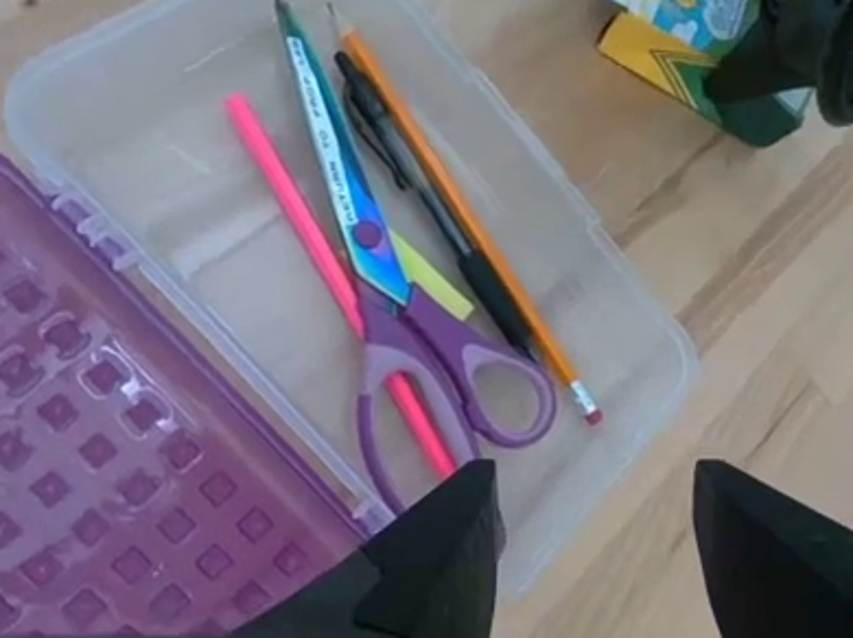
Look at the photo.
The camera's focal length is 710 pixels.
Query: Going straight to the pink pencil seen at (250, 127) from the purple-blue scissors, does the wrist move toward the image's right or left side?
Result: Left.
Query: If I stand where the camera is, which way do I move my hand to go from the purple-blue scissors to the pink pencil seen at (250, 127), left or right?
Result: Left.
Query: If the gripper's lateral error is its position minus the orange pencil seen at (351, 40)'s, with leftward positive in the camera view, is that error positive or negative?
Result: Negative.
